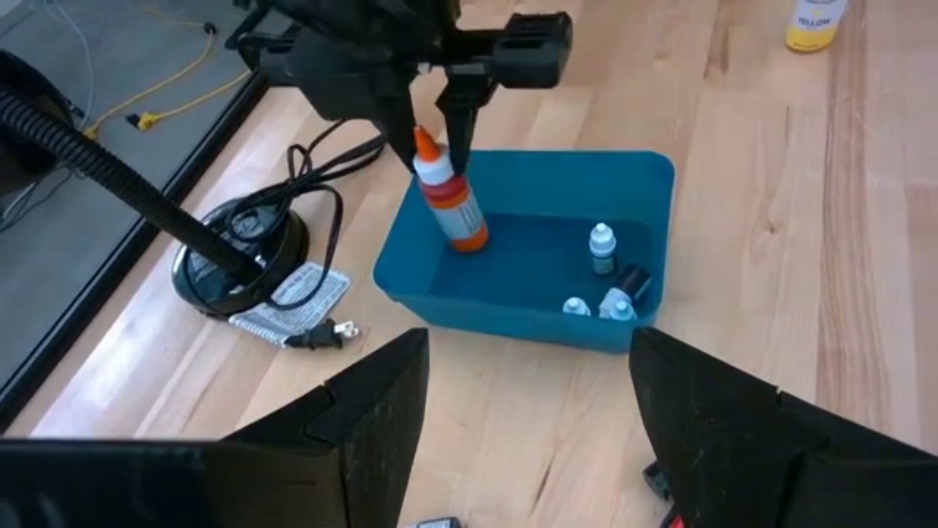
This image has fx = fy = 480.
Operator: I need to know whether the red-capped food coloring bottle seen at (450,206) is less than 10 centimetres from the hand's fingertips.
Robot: no
